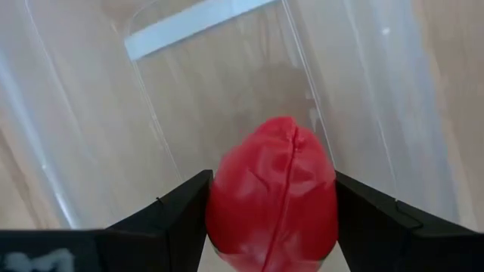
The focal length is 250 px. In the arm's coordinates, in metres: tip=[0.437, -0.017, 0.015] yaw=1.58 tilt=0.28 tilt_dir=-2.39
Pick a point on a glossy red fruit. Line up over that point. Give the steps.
Glossy red fruit: pixel (273, 214)
Where the gripper would land: (266, 178)
Error right in the picture: about 0.006 m
Error up in the picture: about 0.000 m
Picture right, in the arm's axes = (cos(yaw), sin(yaw)) = (cos(1.58), sin(1.58)) = (-0.009, 1.000)
Picture up, in the arm's axes = (-sin(yaw), cos(yaw)) = (-1.000, -0.009)
Move = error right * picture right + error up * picture up = 0.006 * (-0.009, 1.000) + 0.000 * (-1.000, -0.009) = (0.000, 0.006) m
Target = tip + move = (0.437, -0.017) + (0.000, 0.006) = (0.437, -0.011) m
Distance to move = sqrt(0.000^2 + 0.006^2) = 0.006 m
Lined up before the move (within 0.02 m)? 0.006 < 0.02, so yes
